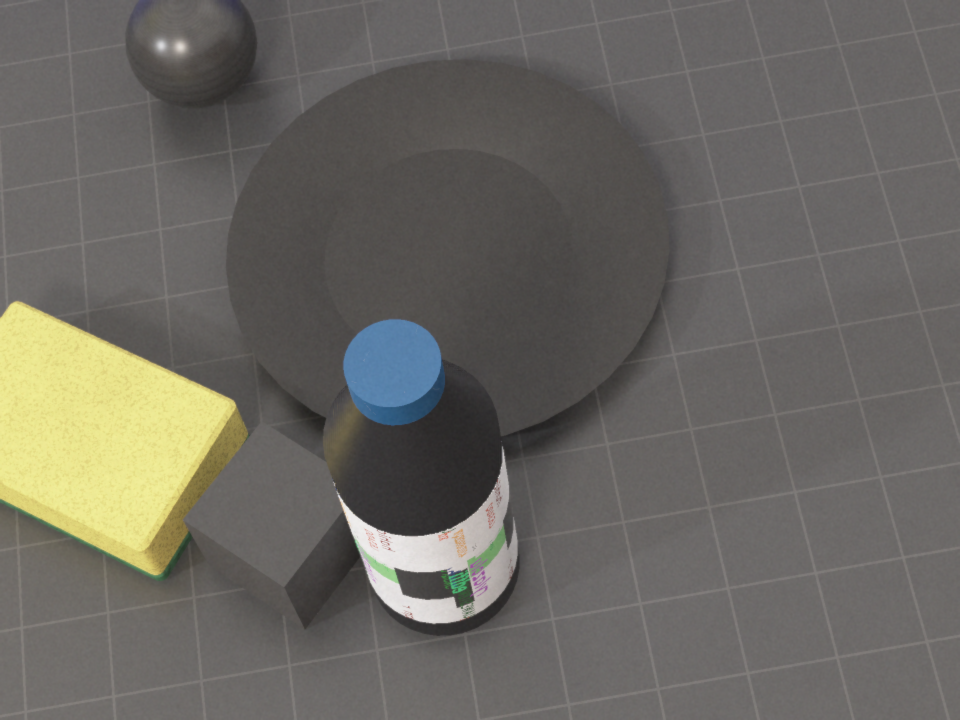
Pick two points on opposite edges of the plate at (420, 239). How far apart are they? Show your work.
Physical size ≈ 18.3 cm
Endpoints: (232, 220), (666, 266)
Size in pixels = √((666 − 232)² + (266 − 220)²) = 436 px
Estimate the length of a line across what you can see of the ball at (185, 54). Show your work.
Physical size ≈ 5.5 cm
Endpoints: (126, 54), (255, 54)
Size in pixels = 255 − 126 = 129 px
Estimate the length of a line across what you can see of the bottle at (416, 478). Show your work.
Physical size ≈ 5.6 cm
Endpoints: (342, 505), (502, 448)
Size in pixels = √((502 − 342)² + (505 − 448)²) = 170 px
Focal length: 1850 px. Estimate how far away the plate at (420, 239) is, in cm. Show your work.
Depth = focal length × physical size ÷ size in pixels = 1850 × 18.3 ÷ 436 = 77.6 cm
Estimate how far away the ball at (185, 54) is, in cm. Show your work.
Depth = focal length × physical size ÷ size in pixels = 1850 × 5.5 ÷ 129 = 78.9 cm
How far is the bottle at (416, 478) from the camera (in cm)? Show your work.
Depth = focal length × physical size ÷ size in pixels = 1850 × 5.6 ÷ 170 = 60.9 cm
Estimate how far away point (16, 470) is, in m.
0.711
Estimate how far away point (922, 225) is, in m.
0.771
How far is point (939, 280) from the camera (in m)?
0.759
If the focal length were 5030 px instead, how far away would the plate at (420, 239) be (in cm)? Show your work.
Depth = focal length × physical size ÷ size in pixels = 5030 × 18.3 ÷ 436 = 211.1 cm
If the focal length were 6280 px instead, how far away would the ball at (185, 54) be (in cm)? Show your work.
Depth = focal length × physical size ÷ size in pixels = 6280 × 5.5 ÷ 129 = 267.8 cm
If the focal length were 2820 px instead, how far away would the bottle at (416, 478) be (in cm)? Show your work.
Depth = focal length × physical size ÷ size in pixels = 2820 × 5.6 ÷ 170 = 92.9 cm
